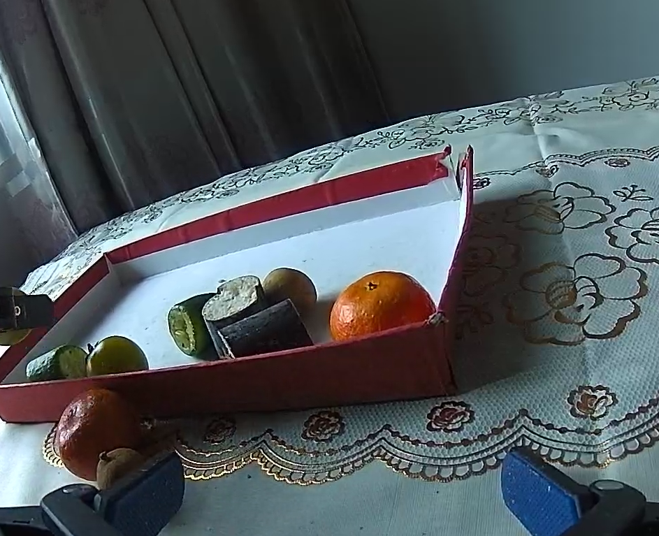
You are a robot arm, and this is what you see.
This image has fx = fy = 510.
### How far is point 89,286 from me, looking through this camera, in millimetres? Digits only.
415

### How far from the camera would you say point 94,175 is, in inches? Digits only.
32.8

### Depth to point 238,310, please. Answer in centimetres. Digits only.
25.1

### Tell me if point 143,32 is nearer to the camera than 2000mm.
Yes

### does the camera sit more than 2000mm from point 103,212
No

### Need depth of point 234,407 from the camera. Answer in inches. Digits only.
8.7

